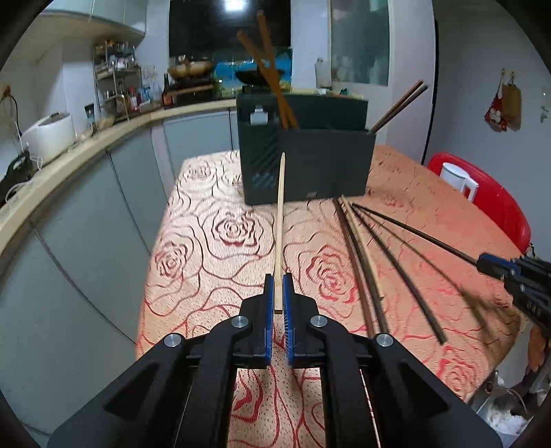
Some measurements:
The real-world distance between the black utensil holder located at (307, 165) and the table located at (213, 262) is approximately 18.6 centimetres.
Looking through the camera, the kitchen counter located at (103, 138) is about 51.2 centimetres away.
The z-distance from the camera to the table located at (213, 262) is 23.7 centimetres.
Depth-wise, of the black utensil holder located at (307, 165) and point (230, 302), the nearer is point (230, 302).
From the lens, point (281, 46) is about 114.9 centimetres away.
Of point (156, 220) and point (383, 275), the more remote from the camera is point (156, 220).
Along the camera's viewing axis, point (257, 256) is 24.4 centimetres out.
